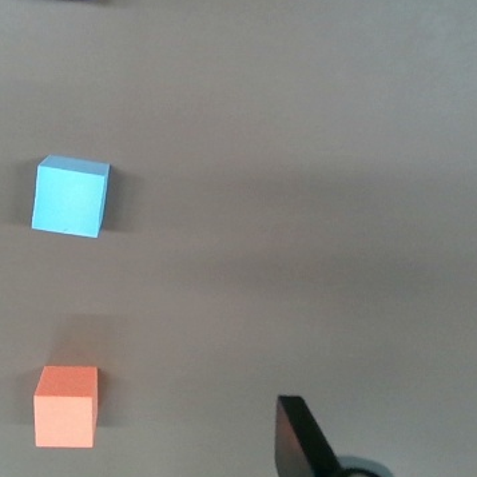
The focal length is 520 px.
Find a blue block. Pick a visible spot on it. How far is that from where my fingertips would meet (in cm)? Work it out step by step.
Where the fingertips would meet: pixel (129, 406), depth ≈ 16.4 cm
Blue block: pixel (70, 183), depth ≈ 46.8 cm
Forward = object depth − fingertip depth = 46.8 − 16.4 = 30.4 cm
Right of the fingertips ≈ -7.4 cm
Down from the fingertips ≈ -9.1 cm
Straight-line distance = √(forward² + right² + down²) = √(30.4² + (-7.4)² + (-9.1)²) = 32.6 cm
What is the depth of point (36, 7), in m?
0.479
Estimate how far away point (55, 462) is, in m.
0.622
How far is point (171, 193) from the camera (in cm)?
53.4
